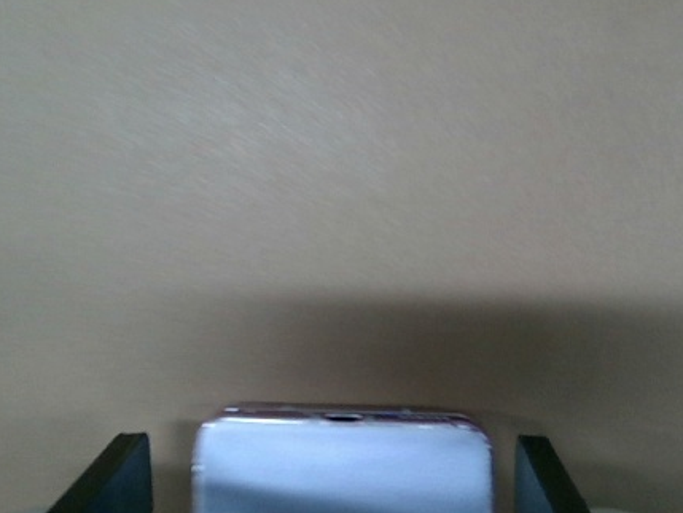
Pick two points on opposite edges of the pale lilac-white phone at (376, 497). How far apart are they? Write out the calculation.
Real size ≈ 6.9 cm
Endpoints: (196, 497), (491, 497)
Size in the image = 491 - 196 = 295 px
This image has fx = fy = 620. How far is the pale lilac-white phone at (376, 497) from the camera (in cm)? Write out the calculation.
Distance from the camera = focal length · real size / size in the image = 620 · 6.9 / 295 = 14.5 cm
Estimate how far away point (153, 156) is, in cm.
17.0
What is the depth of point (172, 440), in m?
0.170
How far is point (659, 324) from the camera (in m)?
0.167
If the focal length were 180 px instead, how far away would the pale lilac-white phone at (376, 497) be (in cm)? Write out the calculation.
Distance from the camera = focal length · real size / size in the image = 180 · 6.9 / 295 = 4.2 cm
